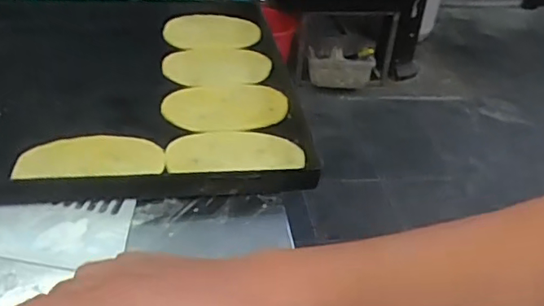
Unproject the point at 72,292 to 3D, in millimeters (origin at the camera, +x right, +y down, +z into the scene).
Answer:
(-117, 82, 322)

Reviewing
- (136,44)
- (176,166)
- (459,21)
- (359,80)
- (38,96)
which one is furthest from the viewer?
(459,21)

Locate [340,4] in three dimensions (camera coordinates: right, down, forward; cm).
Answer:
(20.9, -45.8, 168.8)

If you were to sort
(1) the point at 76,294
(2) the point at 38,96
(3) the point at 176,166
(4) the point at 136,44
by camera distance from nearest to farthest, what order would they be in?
(1) the point at 76,294 → (3) the point at 176,166 → (2) the point at 38,96 → (4) the point at 136,44

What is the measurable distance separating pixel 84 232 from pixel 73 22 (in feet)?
1.129

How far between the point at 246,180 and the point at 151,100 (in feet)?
0.616

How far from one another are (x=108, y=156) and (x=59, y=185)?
0.072 metres

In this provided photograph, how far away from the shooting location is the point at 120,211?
50.3cm

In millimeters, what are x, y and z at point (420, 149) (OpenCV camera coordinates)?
(498, -12, 1837)

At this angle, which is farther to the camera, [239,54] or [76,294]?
[239,54]

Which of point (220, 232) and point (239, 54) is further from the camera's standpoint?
point (239, 54)

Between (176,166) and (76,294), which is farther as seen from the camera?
(176,166)

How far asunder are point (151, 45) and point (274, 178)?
0.298m

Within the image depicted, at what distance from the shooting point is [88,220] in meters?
0.490

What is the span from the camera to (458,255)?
33.5cm

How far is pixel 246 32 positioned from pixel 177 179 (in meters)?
0.318

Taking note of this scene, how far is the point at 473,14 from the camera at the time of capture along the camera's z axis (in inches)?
86.26

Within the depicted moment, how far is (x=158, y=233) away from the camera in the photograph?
0.493 m

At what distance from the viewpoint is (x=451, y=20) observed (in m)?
2.130

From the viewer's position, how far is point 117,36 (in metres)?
0.719

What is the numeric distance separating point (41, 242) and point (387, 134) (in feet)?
4.988

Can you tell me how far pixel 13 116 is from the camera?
59.8 cm

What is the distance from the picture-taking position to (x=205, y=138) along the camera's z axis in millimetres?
589
